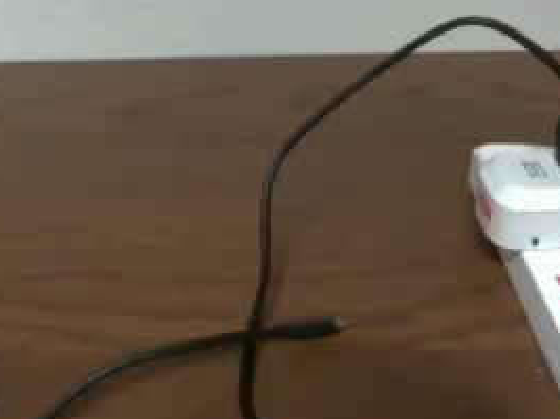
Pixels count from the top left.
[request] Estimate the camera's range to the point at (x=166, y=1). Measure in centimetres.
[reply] 57.7 cm
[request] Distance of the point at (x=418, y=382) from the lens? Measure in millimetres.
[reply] 304 mm
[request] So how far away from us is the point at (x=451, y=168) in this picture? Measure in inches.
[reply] 17.4 in
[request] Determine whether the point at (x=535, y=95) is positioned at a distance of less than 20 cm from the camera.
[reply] nope
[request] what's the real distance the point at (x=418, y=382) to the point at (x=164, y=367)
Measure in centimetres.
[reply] 11.3 cm
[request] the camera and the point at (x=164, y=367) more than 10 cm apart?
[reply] yep
